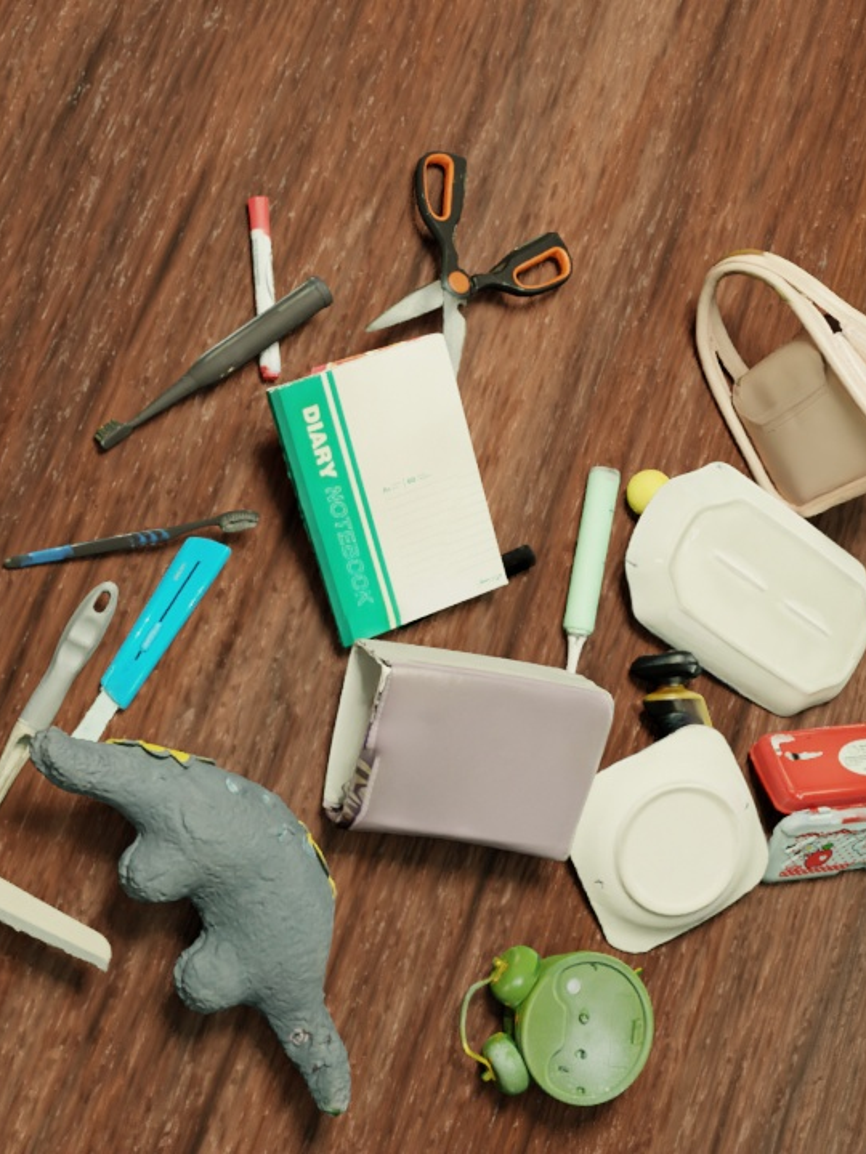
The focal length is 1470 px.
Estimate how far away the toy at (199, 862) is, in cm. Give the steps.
Opposite edges: (110, 741), (341, 1114)
True size across the line of sight ≈ 31.4 cm
Size in pixels = sqrt((341 - 110)^2 + (1114 - 741)^2) = 439 px
Depth = focal length * true size / size in pixels = 1470 * 31.4 / 439 = 105.1 cm
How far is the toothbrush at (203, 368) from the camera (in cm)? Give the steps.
Opposite edges: (98, 448), (328, 286)
True size across the line of sight ≈ 21.4 cm
Size in pixels = sqrt((328 - 98)^2 + (448 - 286)^2) = 281 px
Depth = focal length * true size / size in pixels = 1470 * 21.4 / 281 = 112.0 cm
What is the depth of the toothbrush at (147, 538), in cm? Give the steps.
Opposite edges: (2, 564), (259, 518)
True size across the line of sight ≈ 19.3 cm
Size in pixels = sqrt((259 - 2)^2 + (564 - 518)^2) = 261 px
Depth = focal length * true size / size in pixels = 1470 * 19.3 / 261 = 108.7 cm
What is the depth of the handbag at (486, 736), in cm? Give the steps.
Opposite edges: (332, 730), (597, 769)
True size across the line of sight ≈ 20.7 cm
Size in pixels = sqrt((597 - 332)^2 + (769 - 730)^2) = 268 px
Depth = focal length * true size / size in pixels = 1470 * 20.7 / 268 = 113.5 cm
